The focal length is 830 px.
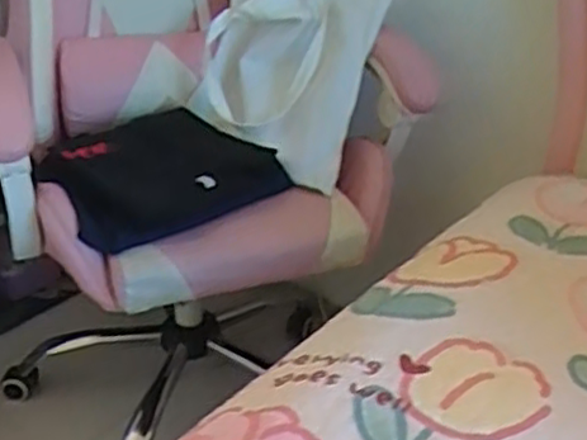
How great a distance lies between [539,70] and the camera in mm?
1254

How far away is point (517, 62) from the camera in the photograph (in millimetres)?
1256

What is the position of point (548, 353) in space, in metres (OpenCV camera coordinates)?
(0.246, 0.129, 0.811)

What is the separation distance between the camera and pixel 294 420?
2.338ft

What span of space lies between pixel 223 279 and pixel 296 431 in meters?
0.374

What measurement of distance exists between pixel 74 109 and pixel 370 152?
53.8cm

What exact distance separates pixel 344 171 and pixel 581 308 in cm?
44.9

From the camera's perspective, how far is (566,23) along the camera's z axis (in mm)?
1222

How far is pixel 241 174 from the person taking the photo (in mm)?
1165

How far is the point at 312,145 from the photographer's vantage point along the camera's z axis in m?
1.213

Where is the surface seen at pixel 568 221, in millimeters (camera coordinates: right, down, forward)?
(348, 1, 1054)

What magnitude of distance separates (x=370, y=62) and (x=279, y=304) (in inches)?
18.89

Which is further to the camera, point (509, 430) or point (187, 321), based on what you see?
point (187, 321)

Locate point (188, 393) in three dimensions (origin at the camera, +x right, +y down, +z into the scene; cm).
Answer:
(-17.2, 28.4, 136.5)

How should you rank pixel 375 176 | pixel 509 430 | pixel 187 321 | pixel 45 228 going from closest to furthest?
pixel 509 430, pixel 45 228, pixel 375 176, pixel 187 321

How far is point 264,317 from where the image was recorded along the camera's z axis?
1512mm

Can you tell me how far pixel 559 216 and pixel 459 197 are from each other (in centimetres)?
27.9

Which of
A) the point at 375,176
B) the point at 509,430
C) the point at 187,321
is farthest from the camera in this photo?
the point at 187,321

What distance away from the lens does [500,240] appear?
998mm

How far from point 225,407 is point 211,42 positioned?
76.1 centimetres

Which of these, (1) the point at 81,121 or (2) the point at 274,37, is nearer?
(2) the point at 274,37

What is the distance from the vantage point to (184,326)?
1405 mm
